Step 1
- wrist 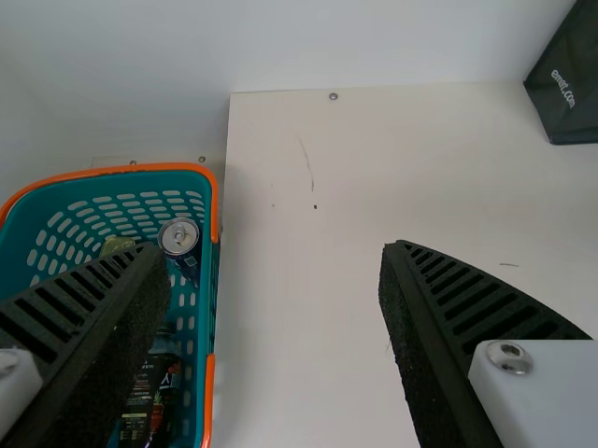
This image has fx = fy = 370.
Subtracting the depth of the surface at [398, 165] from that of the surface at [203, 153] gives 19.3 centimetres.
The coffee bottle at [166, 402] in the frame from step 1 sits 47.2 centimetres from the camera.
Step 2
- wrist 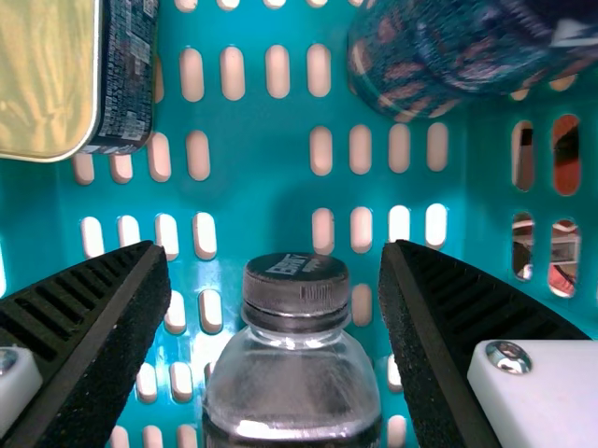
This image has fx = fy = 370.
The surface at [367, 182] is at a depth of 16.9 centimetres.
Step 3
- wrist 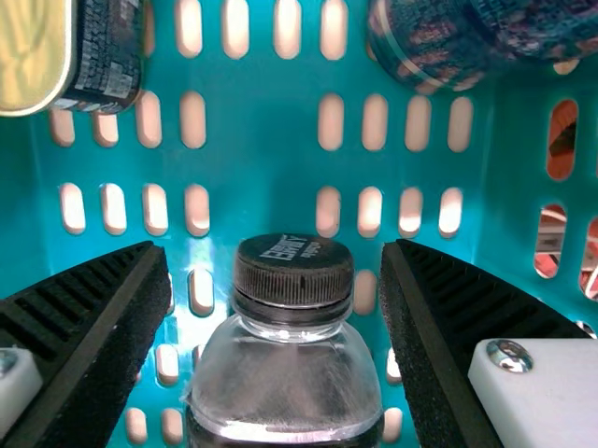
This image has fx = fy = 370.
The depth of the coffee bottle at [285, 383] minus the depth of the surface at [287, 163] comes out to -4.6 centimetres.
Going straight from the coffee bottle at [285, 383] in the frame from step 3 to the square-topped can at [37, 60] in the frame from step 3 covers 11.1 centimetres.
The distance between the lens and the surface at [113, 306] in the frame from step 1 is 8.7 centimetres.
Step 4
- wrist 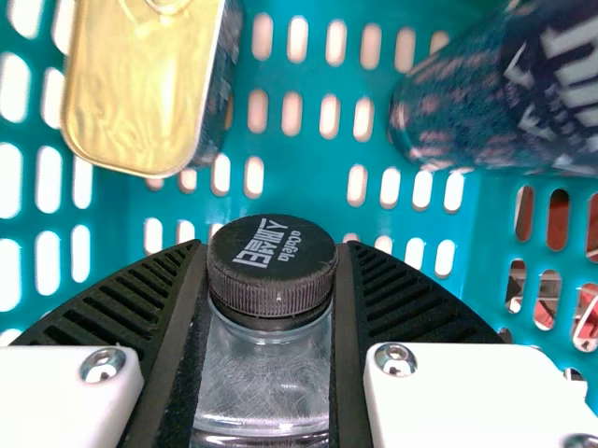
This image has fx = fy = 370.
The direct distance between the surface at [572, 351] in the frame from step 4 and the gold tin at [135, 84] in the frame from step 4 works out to 19.9 centimetres.
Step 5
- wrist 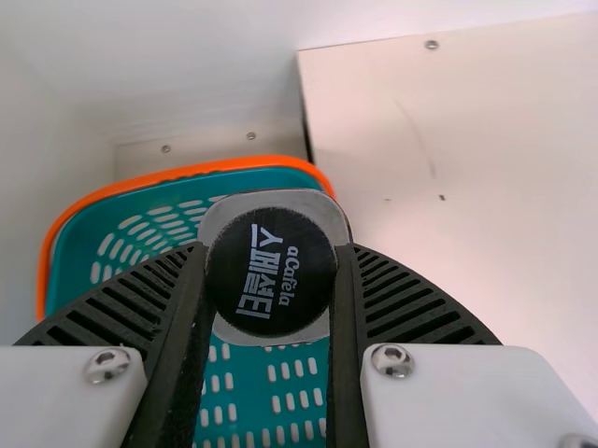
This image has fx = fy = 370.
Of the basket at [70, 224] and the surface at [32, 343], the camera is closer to the surface at [32, 343].
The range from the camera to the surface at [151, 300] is 9.4 centimetres.
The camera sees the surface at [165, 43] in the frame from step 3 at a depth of 14.0 centimetres.
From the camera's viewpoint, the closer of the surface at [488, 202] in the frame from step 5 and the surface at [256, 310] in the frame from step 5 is the surface at [256, 310] in the frame from step 5.
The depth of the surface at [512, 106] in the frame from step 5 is 42.5 centimetres.
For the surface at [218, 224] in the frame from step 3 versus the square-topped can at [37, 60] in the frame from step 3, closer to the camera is the square-topped can at [37, 60] in the frame from step 3.
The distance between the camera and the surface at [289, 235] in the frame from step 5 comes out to 10.7 centimetres.
